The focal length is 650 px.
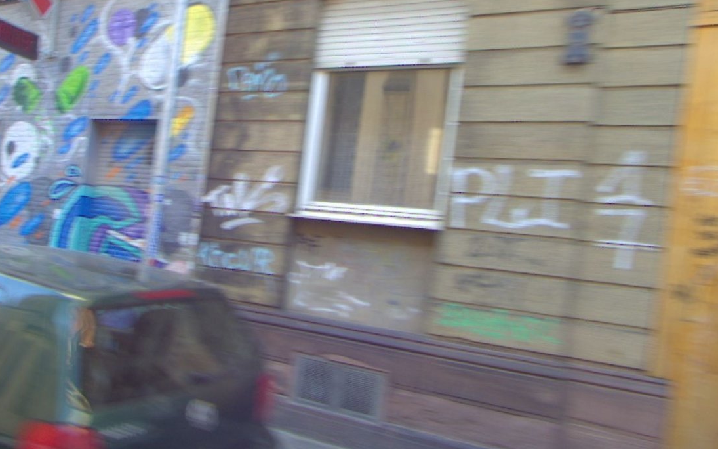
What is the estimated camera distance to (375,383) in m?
5.21

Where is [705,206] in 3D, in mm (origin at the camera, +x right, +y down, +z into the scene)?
(2300, -102, 4778)

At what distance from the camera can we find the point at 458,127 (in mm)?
5304

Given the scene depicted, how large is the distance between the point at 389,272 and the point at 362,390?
956 mm

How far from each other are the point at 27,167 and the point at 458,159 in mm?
5145

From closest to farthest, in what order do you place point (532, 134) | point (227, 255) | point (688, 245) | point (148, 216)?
point (688, 245), point (532, 134), point (227, 255), point (148, 216)

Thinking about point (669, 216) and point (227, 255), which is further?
point (227, 255)

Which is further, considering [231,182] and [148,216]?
[148,216]

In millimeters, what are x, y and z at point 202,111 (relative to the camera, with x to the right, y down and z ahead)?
(-1564, -1089, 6379)

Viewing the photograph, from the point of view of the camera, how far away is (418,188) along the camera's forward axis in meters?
6.06

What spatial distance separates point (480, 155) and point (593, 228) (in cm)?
95

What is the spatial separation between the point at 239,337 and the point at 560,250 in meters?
2.75

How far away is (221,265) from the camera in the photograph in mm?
5965

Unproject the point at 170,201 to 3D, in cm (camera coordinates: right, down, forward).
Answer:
(-193, -23, 644)

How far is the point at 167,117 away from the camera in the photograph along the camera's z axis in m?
6.07

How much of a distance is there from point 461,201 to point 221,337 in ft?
9.21

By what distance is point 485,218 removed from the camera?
5.14m

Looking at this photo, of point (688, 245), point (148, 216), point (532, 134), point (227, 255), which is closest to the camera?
point (688, 245)

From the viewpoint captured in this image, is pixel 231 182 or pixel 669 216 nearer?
pixel 669 216

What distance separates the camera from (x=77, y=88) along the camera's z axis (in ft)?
23.4

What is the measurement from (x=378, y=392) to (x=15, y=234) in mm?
4900

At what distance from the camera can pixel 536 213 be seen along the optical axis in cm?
500

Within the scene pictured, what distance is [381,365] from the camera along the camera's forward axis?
5210 millimetres
